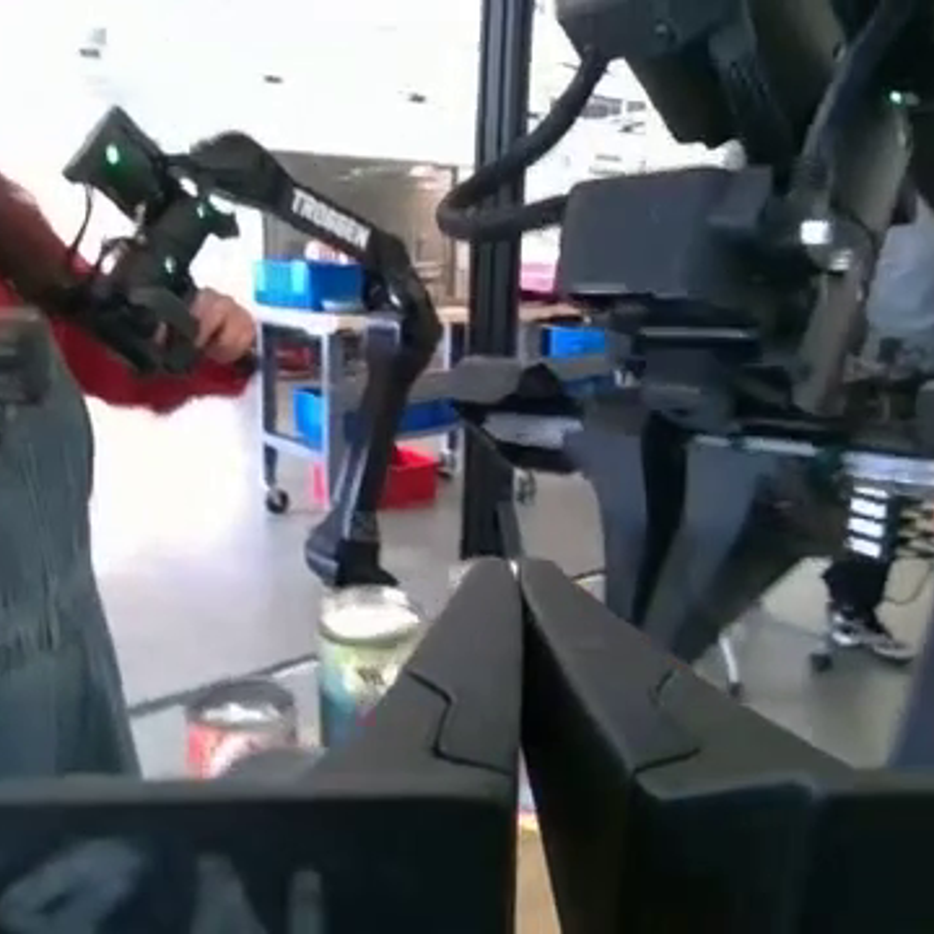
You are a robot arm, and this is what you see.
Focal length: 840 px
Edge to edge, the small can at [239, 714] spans 6.3 centimeters.
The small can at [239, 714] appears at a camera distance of 48.2 centimeters.
